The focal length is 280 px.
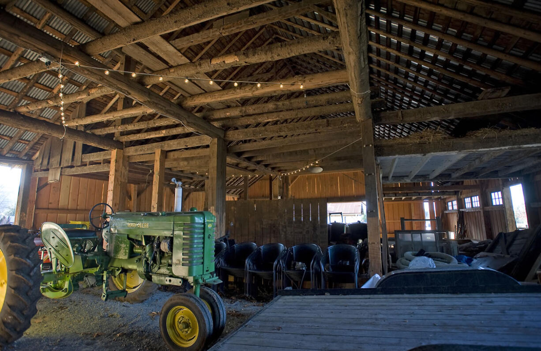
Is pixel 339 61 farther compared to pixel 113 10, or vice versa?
pixel 339 61

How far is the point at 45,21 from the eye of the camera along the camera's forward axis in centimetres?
480

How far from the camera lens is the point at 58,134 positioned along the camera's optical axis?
19.6 ft

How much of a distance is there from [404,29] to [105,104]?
7613 mm

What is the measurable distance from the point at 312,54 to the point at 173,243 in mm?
4869

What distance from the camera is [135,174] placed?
38.7 feet

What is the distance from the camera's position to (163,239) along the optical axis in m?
3.45

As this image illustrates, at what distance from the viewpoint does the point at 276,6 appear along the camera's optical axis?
5102 mm

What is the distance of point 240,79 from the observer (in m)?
6.14

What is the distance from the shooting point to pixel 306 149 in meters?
8.01

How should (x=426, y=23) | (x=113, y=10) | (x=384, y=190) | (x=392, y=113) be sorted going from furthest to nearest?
1. (x=384, y=190)
2. (x=392, y=113)
3. (x=426, y=23)
4. (x=113, y=10)

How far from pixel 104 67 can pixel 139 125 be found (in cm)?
263

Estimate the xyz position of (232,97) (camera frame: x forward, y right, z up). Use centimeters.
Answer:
(494, -65, 135)

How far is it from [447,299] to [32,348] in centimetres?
421

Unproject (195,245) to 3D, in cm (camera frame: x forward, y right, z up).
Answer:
(325, -85, -80)

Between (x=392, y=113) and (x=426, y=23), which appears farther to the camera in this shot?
(x=392, y=113)

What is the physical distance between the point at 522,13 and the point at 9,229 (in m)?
6.36

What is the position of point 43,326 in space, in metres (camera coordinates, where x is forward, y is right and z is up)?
(3.79, -3.01, -2.00)

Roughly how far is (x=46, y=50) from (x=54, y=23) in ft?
7.37

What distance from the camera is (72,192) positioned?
12375 millimetres

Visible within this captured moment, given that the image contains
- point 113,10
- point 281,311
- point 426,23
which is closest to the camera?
point 281,311

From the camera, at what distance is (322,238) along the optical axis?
28.5ft

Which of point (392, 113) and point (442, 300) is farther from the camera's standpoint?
point (392, 113)
